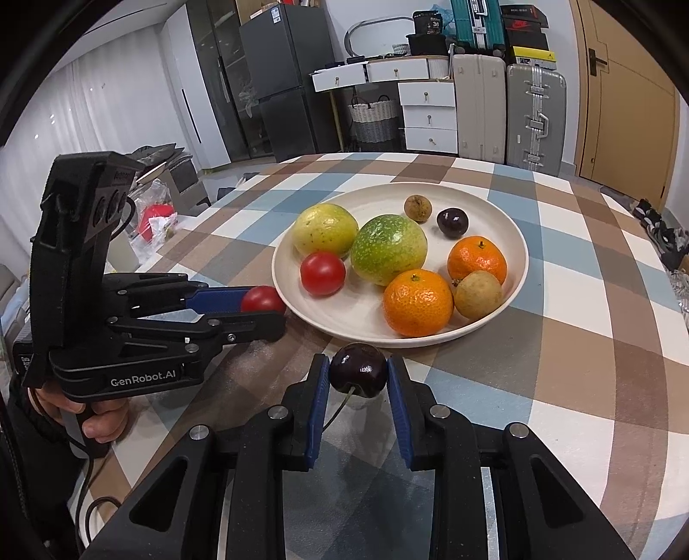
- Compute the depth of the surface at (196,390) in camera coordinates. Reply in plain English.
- 17.8 cm from the camera.
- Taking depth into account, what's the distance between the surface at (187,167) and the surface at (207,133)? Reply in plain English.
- Just about 172.6 cm.
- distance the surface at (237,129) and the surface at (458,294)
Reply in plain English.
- Roughly 327.1 cm.
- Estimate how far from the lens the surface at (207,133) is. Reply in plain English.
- It's about 256.6 cm away.
